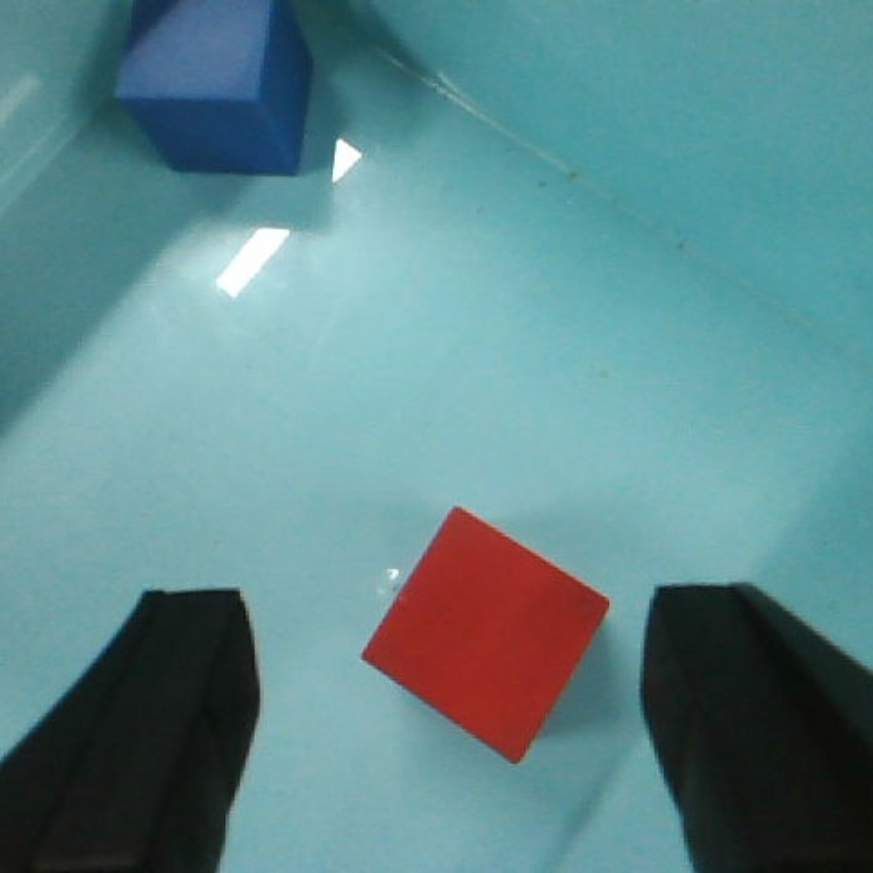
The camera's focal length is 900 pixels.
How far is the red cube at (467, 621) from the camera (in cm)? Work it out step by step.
Actual span: about 3.5 cm
Endpoints: (404, 582), (566, 683)
Apparent span = sqrt((566 - 404)^2 + (683 - 582)^2) = 191 px
Distance = focal length * actual span / apparent span = 900 * 3.5 / 191 = 16.5 cm
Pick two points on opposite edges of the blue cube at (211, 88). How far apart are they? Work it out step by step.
Actual span: about 5.2 cm
Endpoints: (117, 88), (310, 88)
Apparent span = 310 - 117 = 193 px
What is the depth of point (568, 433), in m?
0.221
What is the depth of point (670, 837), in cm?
19.7
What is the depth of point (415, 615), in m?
0.171
